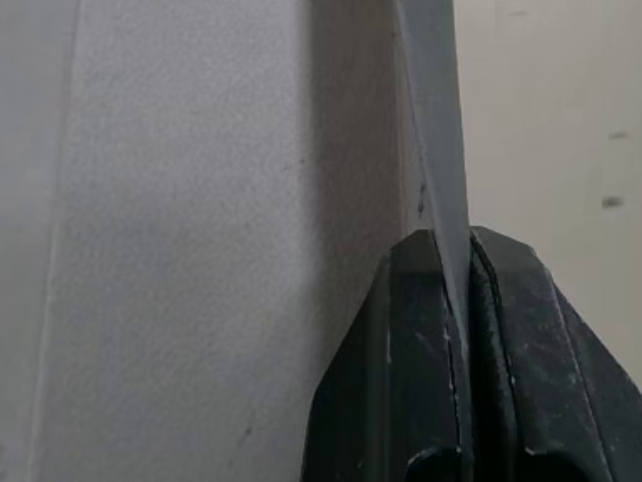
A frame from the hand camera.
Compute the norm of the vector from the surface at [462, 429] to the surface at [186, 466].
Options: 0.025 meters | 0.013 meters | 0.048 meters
0.048 meters
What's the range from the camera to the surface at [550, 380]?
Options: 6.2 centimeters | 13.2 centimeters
6.2 centimeters
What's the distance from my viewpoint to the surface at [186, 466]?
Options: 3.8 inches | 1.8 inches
3.8 inches
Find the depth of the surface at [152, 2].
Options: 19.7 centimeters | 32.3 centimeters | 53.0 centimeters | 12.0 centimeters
12.0 centimeters
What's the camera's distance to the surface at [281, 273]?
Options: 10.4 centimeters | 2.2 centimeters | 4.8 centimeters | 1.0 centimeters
10.4 centimeters
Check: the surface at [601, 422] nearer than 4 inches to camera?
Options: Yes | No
Yes
